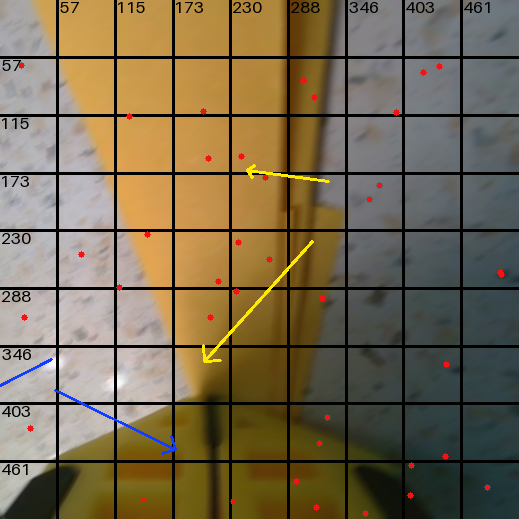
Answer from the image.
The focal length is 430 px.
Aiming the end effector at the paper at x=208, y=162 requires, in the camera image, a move up.
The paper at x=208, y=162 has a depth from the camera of 7.1 cm.
